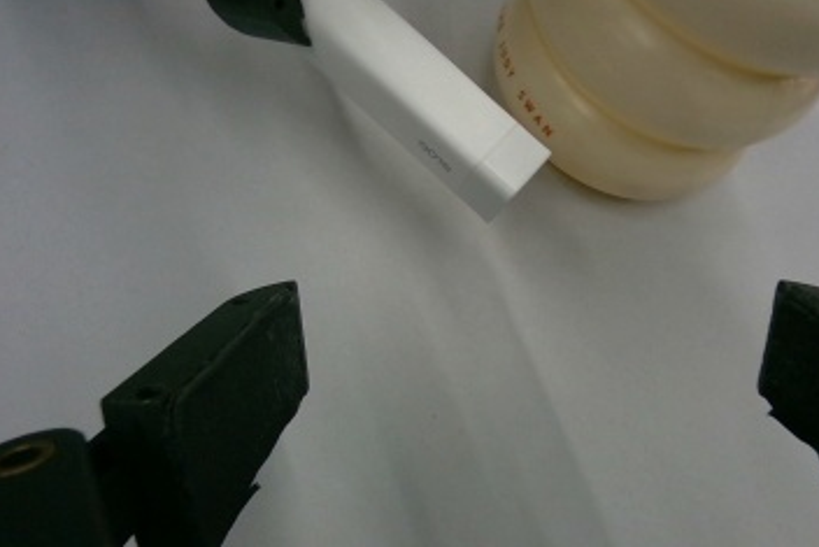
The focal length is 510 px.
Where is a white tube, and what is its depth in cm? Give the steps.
Location: (385, 66)
Edge pixels: (380, 122), (441, 55)
Size in the image = √((441 - 380)² + (122 - 55)²) = 91 px
Physical size ≈ 2.3 cm
Depth = focal length · physical size / size in the image = 510 · 2.3 / 91 = 12.9 cm
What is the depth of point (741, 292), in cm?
18.8
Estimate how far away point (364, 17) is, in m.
0.121
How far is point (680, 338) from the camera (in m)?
0.172
